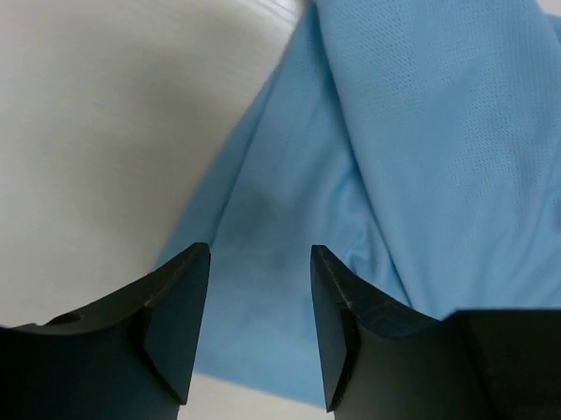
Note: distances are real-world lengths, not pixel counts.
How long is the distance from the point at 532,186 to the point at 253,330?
0.181m

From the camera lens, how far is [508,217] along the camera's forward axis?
0.703 ft

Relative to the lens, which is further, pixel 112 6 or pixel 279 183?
pixel 279 183

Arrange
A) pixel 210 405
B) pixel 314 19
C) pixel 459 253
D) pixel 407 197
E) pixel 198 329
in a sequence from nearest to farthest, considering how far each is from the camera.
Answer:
pixel 198 329, pixel 314 19, pixel 407 197, pixel 459 253, pixel 210 405

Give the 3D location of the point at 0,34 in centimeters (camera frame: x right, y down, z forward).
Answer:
(-10.8, -6.8, 13.9)

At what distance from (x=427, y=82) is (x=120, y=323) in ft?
0.534

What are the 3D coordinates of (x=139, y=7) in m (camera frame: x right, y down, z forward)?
(-0.055, -0.079, 0.142)

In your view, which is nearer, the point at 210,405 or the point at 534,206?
the point at 534,206

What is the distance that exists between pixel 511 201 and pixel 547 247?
0.048 meters

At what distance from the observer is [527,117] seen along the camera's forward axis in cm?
18.7

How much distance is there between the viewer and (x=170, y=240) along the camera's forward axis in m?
0.193

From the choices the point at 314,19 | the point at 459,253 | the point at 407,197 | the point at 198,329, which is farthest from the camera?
the point at 459,253

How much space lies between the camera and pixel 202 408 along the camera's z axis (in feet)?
0.860

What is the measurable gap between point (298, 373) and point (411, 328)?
207 mm

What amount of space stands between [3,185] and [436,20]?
207 millimetres

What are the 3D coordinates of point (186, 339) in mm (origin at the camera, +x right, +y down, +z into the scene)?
(-29, 40, 113)

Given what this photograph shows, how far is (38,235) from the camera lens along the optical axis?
0.181m

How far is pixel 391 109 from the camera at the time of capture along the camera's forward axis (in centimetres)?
17.5

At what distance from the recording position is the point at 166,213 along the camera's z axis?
0.607 feet

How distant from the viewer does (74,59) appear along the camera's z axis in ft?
0.481

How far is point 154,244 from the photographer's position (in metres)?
0.193

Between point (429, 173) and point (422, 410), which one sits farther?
point (429, 173)

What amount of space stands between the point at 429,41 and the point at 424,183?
0.069 meters
